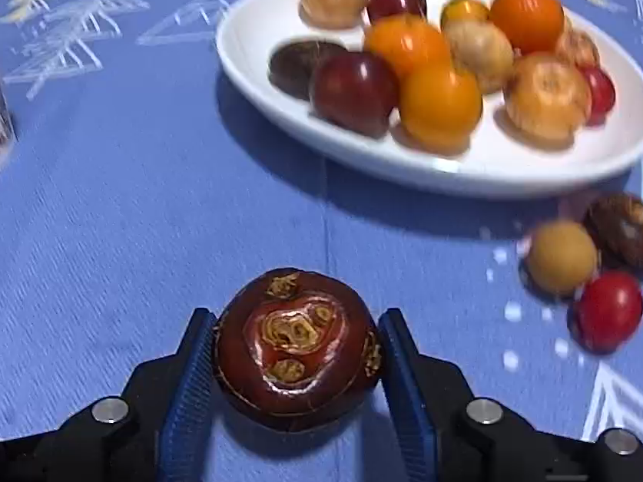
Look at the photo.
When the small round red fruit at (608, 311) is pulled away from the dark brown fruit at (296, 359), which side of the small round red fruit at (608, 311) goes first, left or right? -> right
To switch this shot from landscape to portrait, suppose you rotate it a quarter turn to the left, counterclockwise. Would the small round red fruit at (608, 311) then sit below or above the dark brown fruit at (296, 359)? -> above
